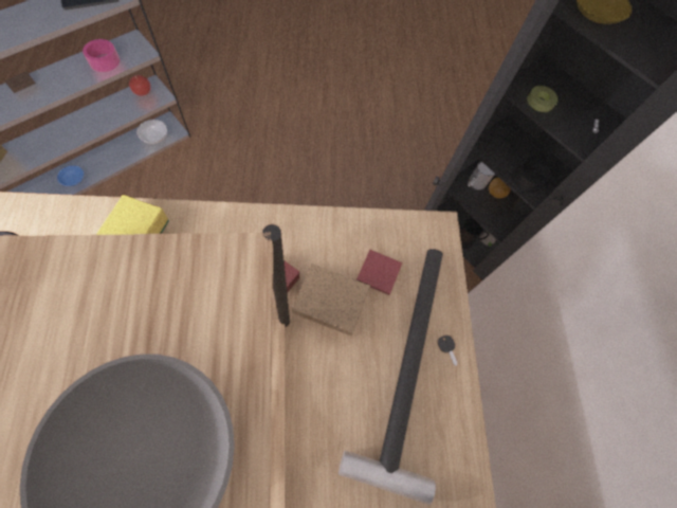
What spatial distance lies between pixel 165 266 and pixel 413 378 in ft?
1.138

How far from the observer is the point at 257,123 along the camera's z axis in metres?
1.890

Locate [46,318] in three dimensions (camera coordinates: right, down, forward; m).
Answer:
(-0.199, 0.043, 0.278)

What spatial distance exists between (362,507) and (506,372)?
49.0 cm

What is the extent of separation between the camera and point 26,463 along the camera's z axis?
220mm

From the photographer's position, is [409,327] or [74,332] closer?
[74,332]

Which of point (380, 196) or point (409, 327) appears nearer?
point (409, 327)

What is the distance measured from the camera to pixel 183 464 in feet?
0.808

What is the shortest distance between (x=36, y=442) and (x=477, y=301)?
92.8 centimetres

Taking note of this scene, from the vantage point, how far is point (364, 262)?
59.8cm

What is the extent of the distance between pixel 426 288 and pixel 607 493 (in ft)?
1.209

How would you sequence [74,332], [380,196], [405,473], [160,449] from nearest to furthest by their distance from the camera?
[160,449] < [74,332] < [405,473] < [380,196]

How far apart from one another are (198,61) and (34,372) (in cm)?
208.6

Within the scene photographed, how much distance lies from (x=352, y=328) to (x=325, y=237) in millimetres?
151

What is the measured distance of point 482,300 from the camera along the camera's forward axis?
973mm

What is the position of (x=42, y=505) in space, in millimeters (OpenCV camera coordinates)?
(-158, 134, 219)

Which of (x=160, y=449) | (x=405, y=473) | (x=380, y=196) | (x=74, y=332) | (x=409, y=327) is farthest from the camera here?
(x=380, y=196)

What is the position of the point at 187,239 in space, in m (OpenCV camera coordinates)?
(-0.114, -0.011, 0.311)

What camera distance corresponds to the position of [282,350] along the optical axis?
20.96 inches

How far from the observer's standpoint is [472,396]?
543 mm

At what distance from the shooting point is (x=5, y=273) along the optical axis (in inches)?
11.36

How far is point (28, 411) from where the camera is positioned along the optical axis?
0.255m
